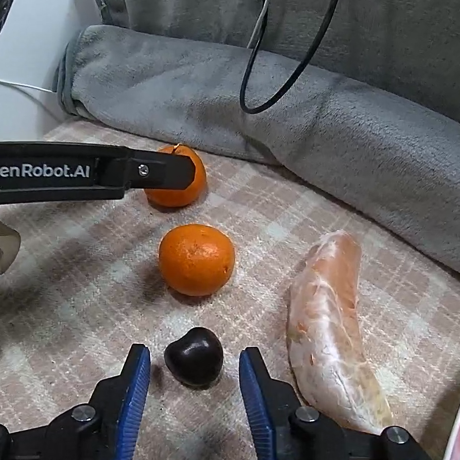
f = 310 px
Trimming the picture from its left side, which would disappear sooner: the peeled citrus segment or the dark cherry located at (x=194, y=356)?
The dark cherry
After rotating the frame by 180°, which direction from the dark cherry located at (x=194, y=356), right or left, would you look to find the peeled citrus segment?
Left
